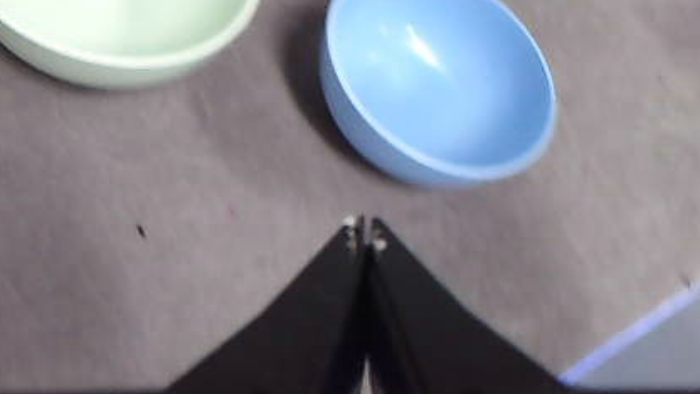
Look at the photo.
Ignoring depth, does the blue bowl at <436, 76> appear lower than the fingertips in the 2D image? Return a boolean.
False
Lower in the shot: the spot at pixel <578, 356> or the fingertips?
The spot at pixel <578, 356>
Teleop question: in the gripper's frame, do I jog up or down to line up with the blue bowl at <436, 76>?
Down
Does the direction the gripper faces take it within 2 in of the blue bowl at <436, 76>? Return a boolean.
False
